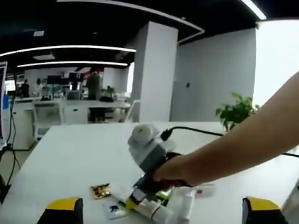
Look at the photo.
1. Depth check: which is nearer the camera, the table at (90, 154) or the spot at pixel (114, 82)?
the table at (90, 154)
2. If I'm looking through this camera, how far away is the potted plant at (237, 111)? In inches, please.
38.1 in
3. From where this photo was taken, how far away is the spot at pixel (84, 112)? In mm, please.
2297 mm
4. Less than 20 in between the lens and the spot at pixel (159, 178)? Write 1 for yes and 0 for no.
1
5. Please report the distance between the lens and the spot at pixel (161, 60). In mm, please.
3076 mm
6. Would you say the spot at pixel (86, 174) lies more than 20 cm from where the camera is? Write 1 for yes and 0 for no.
1
